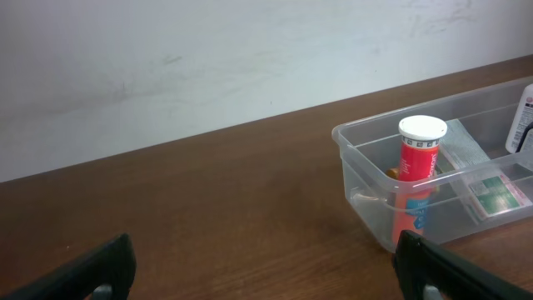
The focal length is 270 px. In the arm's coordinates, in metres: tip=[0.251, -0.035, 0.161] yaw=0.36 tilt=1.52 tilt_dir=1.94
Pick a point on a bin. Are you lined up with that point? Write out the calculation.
Bin: at (366, 180)
Going straight down, the gripper lands: below the image
Gap right in the image: about 0.086 m
Gap up in the image: about 0.157 m
Image right, in the arm's axes = (cos(yaw), sin(yaw)) = (cos(0.36), sin(0.36)) = (0.936, 0.352)
Image up, in the arm's axes = (-sin(yaw), cos(yaw)) = (-0.352, 0.936)
Move = gap right * image right + gap up * image up = 0.086 * (0.936, 0.352) + 0.157 * (-0.352, 0.936) = (0.025, 0.177) m
New position = tip + move = (0.251, -0.035) + (0.025, 0.177) = (0.276, 0.142) m
Length of the move = sqrt(0.025^2 + 0.177^2) = 0.179 m
Lined up (within 0.02 m)? 0.179 >= 0.02, so no
